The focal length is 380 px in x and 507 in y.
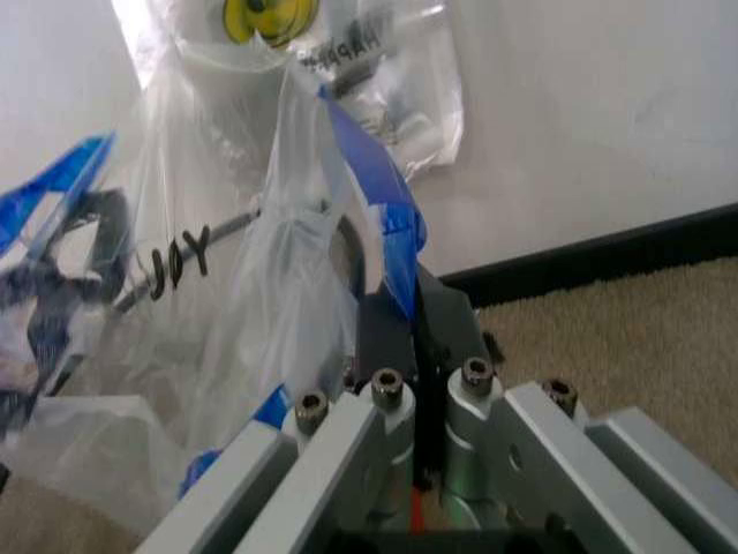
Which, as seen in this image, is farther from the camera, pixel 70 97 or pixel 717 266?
pixel 70 97

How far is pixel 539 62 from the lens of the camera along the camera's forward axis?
0.37 m

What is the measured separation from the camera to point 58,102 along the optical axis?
1.673ft

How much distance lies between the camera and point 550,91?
0.38 meters

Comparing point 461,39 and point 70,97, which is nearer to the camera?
point 461,39

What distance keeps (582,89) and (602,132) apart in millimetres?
43

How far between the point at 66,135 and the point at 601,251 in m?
0.73

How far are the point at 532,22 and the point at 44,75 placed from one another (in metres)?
0.60

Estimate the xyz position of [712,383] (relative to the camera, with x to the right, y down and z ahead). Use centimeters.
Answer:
(32.2, 7.2, 34.7)

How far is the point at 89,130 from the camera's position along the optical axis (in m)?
0.52

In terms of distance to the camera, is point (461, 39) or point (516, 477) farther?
point (461, 39)

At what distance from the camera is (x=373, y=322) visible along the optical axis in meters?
0.11

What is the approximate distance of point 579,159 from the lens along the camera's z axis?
405 mm

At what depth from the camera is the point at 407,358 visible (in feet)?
0.32

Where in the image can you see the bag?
(226, 266)

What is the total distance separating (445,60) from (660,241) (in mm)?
296

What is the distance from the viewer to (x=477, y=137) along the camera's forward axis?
416 millimetres

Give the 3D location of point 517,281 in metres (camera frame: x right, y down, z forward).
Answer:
(0.194, 0.000, 0.483)
